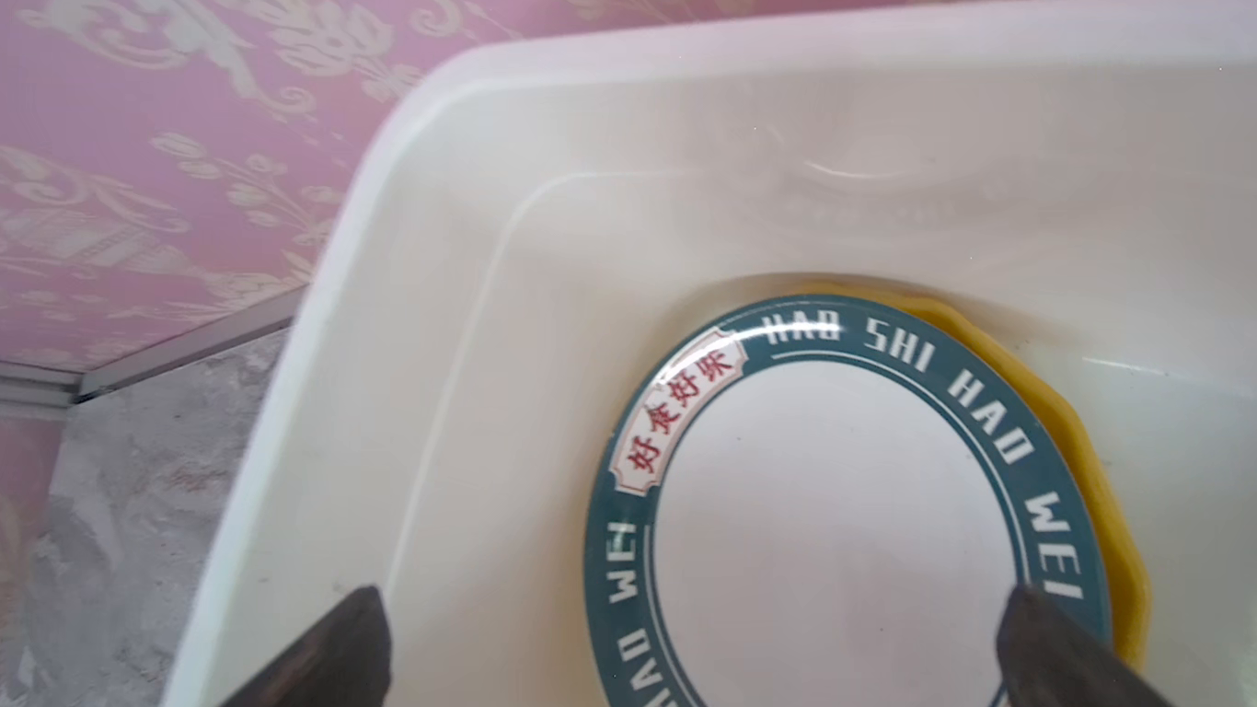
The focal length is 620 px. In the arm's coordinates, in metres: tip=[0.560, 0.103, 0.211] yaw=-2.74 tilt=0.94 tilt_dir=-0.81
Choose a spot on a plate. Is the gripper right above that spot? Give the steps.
Plate: at (835, 491)
Where the gripper would land: (874, 581)
Error right in the picture ≈ -0.010 m
Error up in the picture ≈ 0.029 m
Picture right, in the arm's axes = (cos(yaw), sin(yaw)) = (cos(-2.74), sin(-2.74)) = (-0.920, -0.391)
Picture up, in the arm's axes = (-sin(yaw), cos(yaw)) = (0.391, -0.920)
Move = error right × picture right + error up × picture up = -0.010 × (-0.920, -0.391) + 0.029 × (0.391, -0.920) = (0.021, -0.023) m
New position = tip + move = (0.560, 0.103) + (0.021, -0.023) = (0.581, 0.080) m
Length of the move = √(0.021² + (-0.023)²) = 0.031 m
Lined up (within 0.02 m)? 0.031 ≥ 0.02, so no
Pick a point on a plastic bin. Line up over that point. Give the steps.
Plastic bin: at (1233, 195)
Where the gripper would land: (874, 581)
Error right in the picture ≈ 0.099 m
Error up in the picture ≈ 0.073 m
Picture right, in the arm's axes = (cos(yaw), sin(yaw)) = (cos(-2.74), sin(-2.74)) = (-0.920, -0.391)
Picture up, in the arm's axes = (-sin(yaw), cos(yaw)) = (0.391, -0.920)
Move = error right × picture right + error up × picture up = 0.099 × (-0.920, -0.391) + 0.073 × (0.391, -0.920) = (-0.063, -0.106) m
New position = tip + move = (0.560, 0.103) + (-0.063, -0.106) = (0.497, -0.003) m
Length of the move = √((-0.063)² + (-0.106)²) = 0.123 m
Lined up already (within 0.02 m)? 0.123 ≥ 0.02, so no
